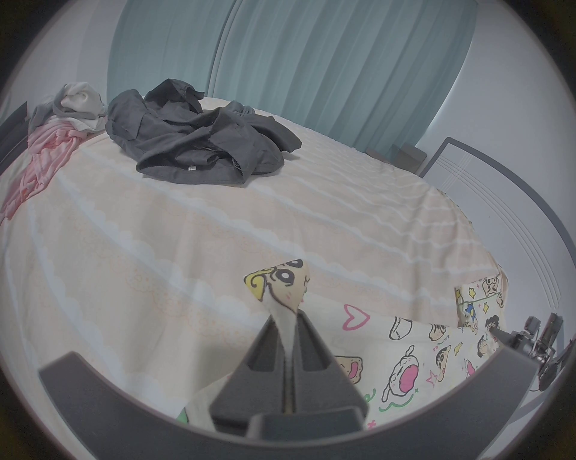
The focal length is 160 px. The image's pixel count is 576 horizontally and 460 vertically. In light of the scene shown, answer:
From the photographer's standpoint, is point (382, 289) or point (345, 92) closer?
point (382, 289)

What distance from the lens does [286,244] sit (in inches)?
6.37

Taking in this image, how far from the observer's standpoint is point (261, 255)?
142 millimetres

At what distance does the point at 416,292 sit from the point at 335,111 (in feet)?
4.083

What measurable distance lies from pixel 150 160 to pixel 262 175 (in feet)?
0.549

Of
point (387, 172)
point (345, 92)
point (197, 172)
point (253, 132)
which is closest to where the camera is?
point (197, 172)

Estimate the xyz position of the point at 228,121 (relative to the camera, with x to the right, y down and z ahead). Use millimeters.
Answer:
(-90, -169, 201)

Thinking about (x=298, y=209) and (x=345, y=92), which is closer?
(x=298, y=209)

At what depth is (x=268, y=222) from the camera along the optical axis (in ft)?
0.574

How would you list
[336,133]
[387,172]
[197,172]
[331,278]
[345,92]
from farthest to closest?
[336,133] → [345,92] → [387,172] → [197,172] → [331,278]

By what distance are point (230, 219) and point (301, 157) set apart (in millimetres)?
297

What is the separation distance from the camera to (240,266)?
0.127 metres

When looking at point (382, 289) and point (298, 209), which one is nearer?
point (382, 289)

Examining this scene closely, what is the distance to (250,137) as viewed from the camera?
209mm

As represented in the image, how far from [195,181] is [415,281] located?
13.45 inches

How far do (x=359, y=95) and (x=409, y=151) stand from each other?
0.594m

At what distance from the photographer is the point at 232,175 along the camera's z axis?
194 millimetres

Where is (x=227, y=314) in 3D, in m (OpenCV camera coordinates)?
(-0.041, 0.059, 0.097)

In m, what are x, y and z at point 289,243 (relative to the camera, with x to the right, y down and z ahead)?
(0.003, 0.014, 0.163)

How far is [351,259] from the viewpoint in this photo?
0.588 feet

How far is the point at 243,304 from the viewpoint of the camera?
0.105 metres

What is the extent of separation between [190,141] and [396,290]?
13.51 inches

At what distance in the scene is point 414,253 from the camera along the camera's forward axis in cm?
24.0
